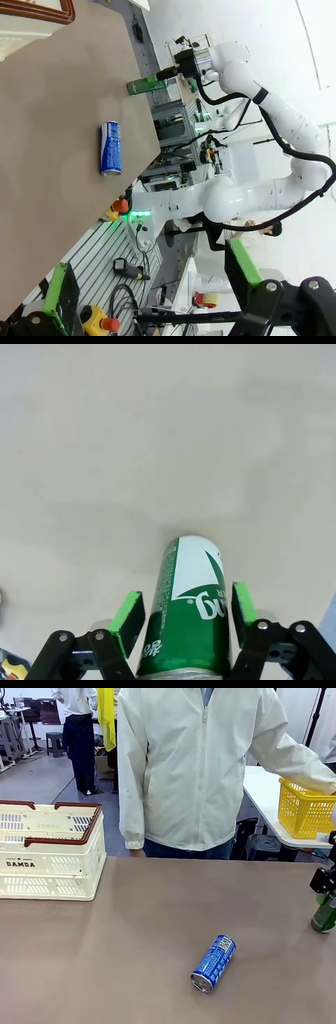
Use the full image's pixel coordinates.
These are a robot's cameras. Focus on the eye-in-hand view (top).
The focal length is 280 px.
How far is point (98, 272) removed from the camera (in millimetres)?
795

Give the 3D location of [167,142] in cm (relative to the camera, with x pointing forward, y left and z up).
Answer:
(279.1, 0.5, 24.6)

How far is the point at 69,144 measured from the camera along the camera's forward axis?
1.891 ft

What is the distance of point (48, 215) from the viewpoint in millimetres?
478

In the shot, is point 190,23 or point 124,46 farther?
point 190,23

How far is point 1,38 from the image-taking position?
0.787 ft

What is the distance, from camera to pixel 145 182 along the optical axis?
3.198 m

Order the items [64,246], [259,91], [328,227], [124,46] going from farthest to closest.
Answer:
[328,227]
[124,46]
[259,91]
[64,246]

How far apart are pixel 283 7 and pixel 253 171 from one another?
8.245 feet

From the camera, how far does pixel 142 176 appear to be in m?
3.124

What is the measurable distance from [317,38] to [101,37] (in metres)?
3.823

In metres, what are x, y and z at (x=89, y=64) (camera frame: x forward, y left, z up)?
(0.710, 0.208, 0.282)

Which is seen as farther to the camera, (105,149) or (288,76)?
(288,76)

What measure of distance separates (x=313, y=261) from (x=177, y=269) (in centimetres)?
186.7

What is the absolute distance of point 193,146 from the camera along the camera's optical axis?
2.772 metres

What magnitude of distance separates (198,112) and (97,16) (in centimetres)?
215.2

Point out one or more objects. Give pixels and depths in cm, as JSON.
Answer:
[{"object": "green can", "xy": [146, 86], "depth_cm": 93.1}, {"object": "blue can", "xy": [111, 149], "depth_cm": 67.7}]

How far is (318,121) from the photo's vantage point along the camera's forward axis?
3862 mm
